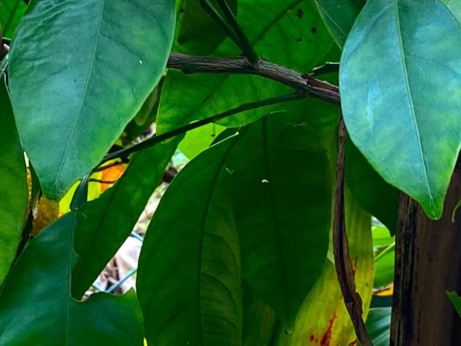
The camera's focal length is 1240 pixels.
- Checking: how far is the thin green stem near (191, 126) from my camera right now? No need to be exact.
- roughly 553 mm
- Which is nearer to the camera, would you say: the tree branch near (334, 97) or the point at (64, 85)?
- the point at (64, 85)
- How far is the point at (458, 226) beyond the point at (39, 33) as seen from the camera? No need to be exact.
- roughly 160 mm
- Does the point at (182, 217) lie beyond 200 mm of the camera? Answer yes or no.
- yes
